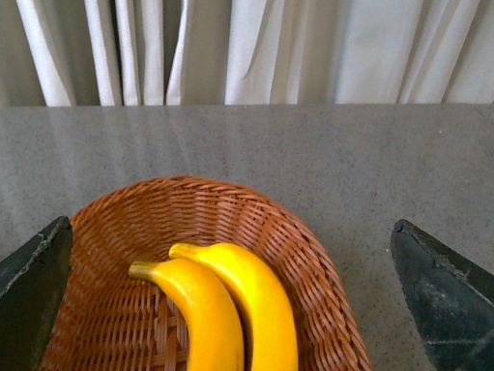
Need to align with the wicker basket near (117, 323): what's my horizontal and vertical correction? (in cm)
The lateral and vertical move bringing the gripper in line with the wicker basket is 7.4 cm left and 20.7 cm down.
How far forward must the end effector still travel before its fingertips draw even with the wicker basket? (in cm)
The along-axis distance from the fingertips to the wicker basket works out to 11.6 cm.
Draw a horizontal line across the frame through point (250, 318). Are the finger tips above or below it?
In the frame, the finger tips are above point (250, 318).
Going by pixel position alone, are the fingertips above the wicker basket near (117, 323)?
Yes.
